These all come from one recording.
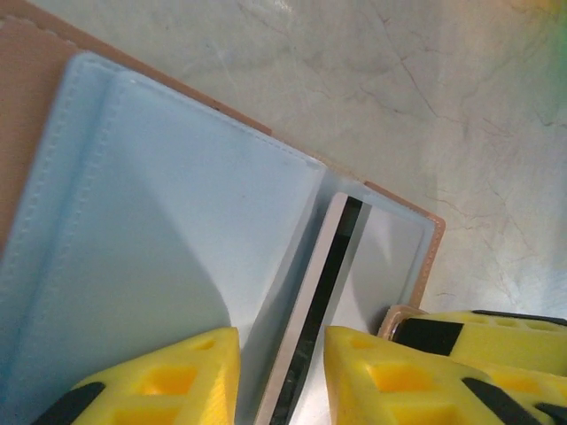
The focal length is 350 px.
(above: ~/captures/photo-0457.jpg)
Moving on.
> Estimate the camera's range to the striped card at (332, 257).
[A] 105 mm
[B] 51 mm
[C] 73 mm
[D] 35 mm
A
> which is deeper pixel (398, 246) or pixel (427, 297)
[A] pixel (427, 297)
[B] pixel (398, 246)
A
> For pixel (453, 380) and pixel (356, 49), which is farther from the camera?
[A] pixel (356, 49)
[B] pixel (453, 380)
A
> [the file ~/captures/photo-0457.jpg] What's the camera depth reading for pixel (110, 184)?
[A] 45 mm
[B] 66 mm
B
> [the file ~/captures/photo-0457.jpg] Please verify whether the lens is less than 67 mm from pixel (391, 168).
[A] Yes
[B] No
B
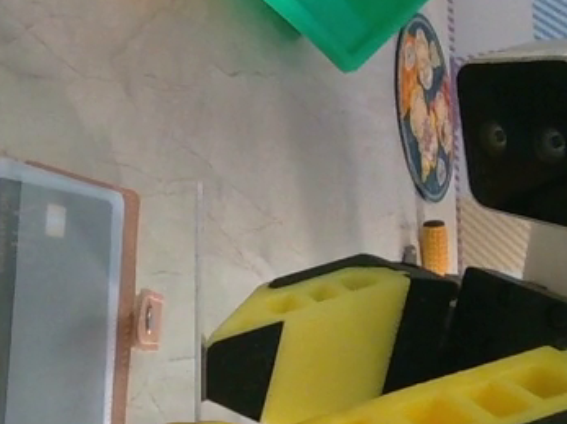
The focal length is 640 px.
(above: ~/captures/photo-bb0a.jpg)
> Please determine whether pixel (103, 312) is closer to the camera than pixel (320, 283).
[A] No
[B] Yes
A
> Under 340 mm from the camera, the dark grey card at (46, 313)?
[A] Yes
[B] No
A
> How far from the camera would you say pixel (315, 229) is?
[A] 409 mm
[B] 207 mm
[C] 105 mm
A
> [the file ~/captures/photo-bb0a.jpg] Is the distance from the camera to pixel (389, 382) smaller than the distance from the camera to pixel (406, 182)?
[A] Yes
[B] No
A
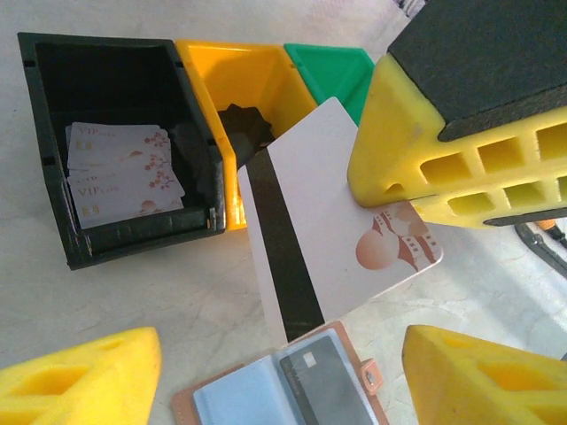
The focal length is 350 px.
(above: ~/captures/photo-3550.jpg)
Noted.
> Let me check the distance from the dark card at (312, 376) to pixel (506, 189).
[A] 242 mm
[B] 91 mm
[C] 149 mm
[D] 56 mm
A
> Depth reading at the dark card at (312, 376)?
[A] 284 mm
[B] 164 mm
A
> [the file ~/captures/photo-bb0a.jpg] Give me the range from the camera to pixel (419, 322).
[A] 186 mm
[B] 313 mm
A
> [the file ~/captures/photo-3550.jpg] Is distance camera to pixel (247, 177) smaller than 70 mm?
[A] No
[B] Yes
A
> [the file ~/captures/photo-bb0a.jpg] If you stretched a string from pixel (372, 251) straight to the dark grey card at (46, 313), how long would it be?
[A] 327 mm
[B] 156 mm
A
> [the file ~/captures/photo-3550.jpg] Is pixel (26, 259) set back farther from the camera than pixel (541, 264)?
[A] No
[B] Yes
A
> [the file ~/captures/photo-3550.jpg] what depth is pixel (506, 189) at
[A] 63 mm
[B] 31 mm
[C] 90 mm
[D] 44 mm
C
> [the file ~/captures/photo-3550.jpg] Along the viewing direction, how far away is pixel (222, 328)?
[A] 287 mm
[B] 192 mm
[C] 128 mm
A
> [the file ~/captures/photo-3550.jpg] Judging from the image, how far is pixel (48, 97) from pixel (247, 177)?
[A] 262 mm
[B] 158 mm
A
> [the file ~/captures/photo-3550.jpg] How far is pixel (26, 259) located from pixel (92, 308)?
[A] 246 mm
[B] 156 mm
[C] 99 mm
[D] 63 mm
D
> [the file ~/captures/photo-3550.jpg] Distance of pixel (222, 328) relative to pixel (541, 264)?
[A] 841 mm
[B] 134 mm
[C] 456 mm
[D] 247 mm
C
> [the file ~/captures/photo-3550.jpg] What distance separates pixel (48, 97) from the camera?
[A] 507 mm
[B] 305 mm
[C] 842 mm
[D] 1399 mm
B
